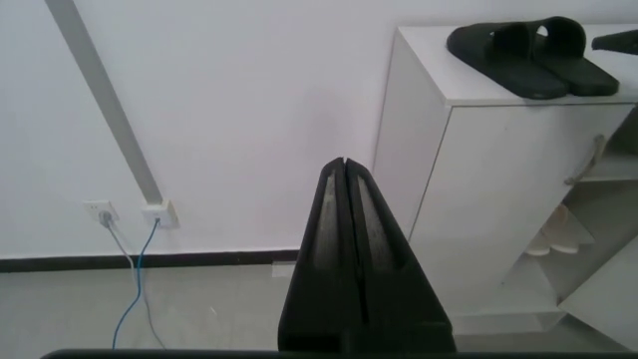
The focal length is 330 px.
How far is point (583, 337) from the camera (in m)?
0.802
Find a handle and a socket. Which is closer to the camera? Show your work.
Handle: at (599, 140), depth ≈ 37.4 cm
Socket: at (154, 210), depth ≈ 70.3 cm
Compare the depths: 37.4 < 70.3
Closer to the camera: handle
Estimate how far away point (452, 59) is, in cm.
39.9
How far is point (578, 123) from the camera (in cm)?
35.9
